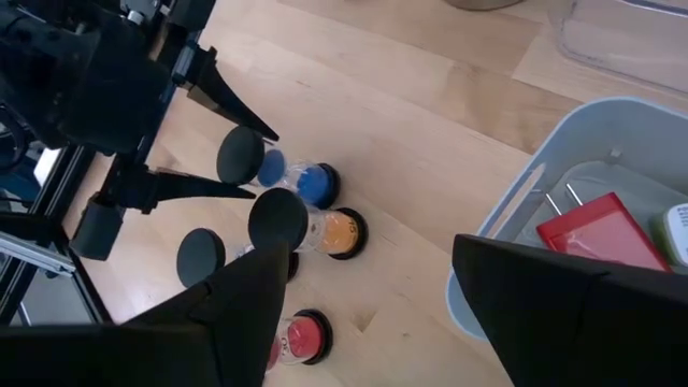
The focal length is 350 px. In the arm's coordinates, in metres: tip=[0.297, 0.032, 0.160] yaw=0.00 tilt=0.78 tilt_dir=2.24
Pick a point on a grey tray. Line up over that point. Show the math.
Grey tray: pixel (559, 171)
Going straight down, the gripper lands at: (482, 263)
Offset right in the picture ≈ 0.055 m
Offset up in the picture ≈ 0.057 m
Picture right, in the arm's axes = (cos(yaw), sin(yaw)) = (cos(0.00), sin(0.00)) = (1.000, 0.000)
Picture up, in the arm's axes = (-sin(yaw), cos(yaw)) = (0.000, 1.000)
Move = offset right × picture right + offset up × picture up = 0.055 × (1.000, 0.000) + 0.057 × (0.000, 1.000) = (0.055, 0.057) m
Goal = tip + move = (0.297, 0.032) + (0.055, 0.057) = (0.352, 0.089) m
Length of the move = √(0.055² + 0.057²) = 0.079 m
Already lined up (within 0.02 m)? 0.079 ≥ 0.02, so no
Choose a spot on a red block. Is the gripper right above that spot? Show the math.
Red block: pixel (597, 232)
Going straight down, the gripper lands at: (482, 263)
Offset right in the picture ≈ 0.069 m
Offset up in the picture ≈ 0.015 m
Picture right, in the arm's axes = (cos(yaw), sin(yaw)) = (cos(0.00), sin(0.00)) = (1.000, 0.000)
Picture up, in the arm's axes = (-sin(yaw), cos(yaw)) = (0.000, 1.000)
Move = offset right × picture right + offset up × picture up = 0.069 × (1.000, 0.000) + 0.015 × (0.000, 1.000) = (0.069, 0.015) m
Goal = tip + move = (0.297, 0.032) + (0.069, 0.015) = (0.366, 0.047) m
Length of the move = √(0.069² + 0.015²) = 0.071 m
Lined up (within 0.02 m)? 0.071 ≥ 0.02, so no
